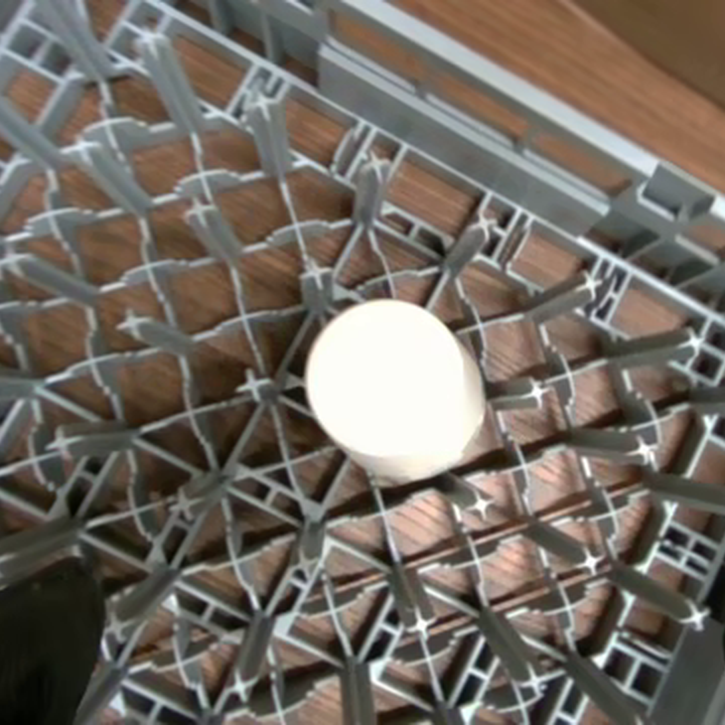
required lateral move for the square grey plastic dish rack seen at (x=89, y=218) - Left
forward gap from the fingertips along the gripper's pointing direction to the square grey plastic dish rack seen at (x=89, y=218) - 0.257m
